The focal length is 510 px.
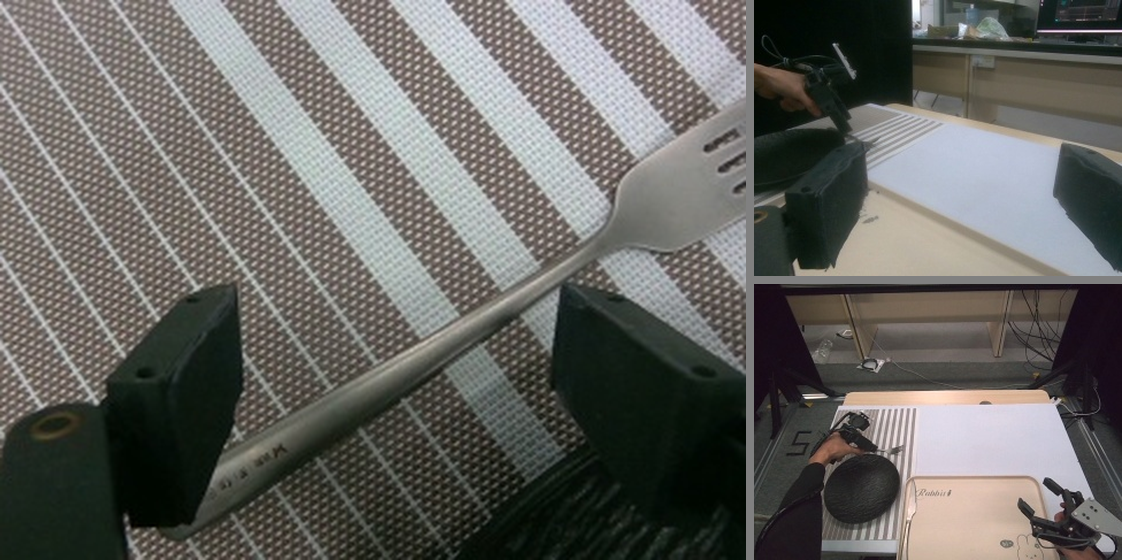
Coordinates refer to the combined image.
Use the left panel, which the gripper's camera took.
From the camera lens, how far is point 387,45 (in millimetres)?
130

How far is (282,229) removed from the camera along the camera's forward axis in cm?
12.8

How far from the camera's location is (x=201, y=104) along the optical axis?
13.1 centimetres

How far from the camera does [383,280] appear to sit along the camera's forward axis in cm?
12.6

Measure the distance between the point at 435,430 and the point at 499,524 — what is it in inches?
0.96

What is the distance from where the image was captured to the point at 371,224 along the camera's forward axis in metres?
0.127

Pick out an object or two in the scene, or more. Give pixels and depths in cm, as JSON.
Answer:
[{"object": "steel fork", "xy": [516, 295], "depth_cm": 12.2}]

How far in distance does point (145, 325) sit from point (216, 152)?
4.8cm

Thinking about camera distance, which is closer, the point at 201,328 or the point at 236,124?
the point at 201,328

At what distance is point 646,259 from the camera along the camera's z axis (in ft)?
0.404

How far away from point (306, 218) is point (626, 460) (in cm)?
8.6

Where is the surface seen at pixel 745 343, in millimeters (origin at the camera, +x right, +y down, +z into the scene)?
(87, 15, 120)

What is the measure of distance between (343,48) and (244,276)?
0.064 metres

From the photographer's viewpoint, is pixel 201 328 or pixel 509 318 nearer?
pixel 201 328

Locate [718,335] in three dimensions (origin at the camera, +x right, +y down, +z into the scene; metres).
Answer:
(0.081, 0.013, 0.121)

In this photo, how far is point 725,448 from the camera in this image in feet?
0.216

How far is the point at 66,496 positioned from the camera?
5.1 centimetres
